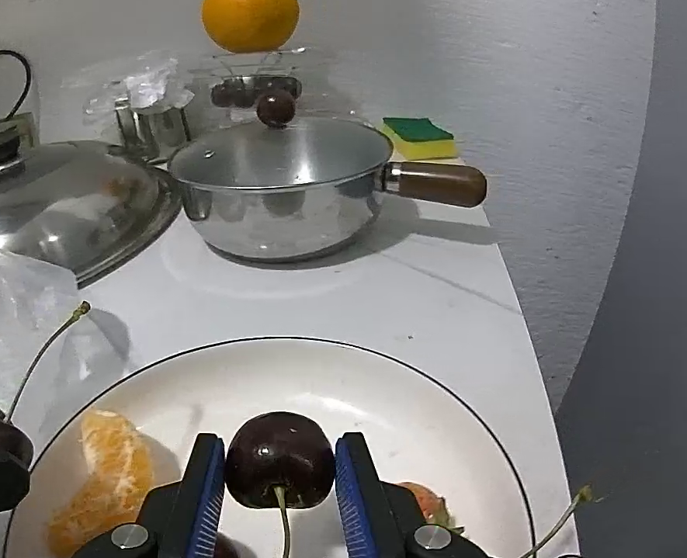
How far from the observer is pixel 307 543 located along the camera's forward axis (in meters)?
0.16

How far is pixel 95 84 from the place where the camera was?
586 millimetres

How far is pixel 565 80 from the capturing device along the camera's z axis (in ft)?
1.77

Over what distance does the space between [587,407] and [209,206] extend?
0.45m

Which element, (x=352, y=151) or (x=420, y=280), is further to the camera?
(x=352, y=151)

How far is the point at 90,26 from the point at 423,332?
61.0cm

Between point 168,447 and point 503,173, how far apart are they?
564 millimetres

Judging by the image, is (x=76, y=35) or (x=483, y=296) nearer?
(x=483, y=296)

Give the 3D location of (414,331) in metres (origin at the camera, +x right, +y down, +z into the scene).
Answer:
(0.042, 0.030, 0.277)

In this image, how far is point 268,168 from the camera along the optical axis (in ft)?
1.18

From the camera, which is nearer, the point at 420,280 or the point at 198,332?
the point at 198,332

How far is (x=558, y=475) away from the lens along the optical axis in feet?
0.62

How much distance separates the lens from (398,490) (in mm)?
98

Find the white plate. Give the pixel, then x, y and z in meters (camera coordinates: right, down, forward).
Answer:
[363, 380], at (0.009, 0.044, 0.207)

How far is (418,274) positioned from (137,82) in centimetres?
37.5

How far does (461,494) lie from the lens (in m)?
0.17

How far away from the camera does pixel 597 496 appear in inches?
16.77

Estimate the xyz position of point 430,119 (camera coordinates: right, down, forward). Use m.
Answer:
(0.116, -0.205, 0.591)

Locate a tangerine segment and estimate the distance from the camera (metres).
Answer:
(107, 481), 0.148 metres
